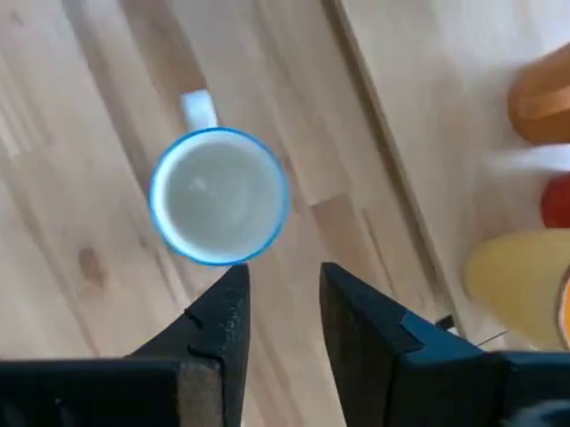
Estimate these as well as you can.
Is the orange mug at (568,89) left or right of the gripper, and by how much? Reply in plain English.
Should be 19.9 cm right.
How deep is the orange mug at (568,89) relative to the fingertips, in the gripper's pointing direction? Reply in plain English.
The orange mug at (568,89) is 17.1 cm ahead.
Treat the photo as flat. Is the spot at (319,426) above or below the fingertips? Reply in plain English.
In the photo, the spot at (319,426) is below the fingertips.
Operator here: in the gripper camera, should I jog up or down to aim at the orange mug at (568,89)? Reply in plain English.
It's up.
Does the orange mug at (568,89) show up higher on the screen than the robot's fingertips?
Yes.
